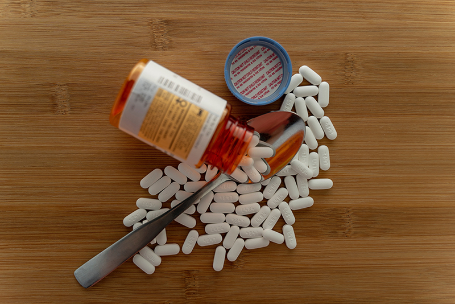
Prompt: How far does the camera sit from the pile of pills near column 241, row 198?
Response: 23.0 centimeters

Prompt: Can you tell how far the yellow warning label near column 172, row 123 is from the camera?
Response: 17.4 centimeters

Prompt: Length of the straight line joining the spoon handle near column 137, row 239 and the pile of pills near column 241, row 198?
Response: 7.4 centimeters

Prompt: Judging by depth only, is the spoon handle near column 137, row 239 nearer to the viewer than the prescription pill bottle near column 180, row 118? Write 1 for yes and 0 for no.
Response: 0

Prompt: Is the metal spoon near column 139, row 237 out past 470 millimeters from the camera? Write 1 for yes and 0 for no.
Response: 0

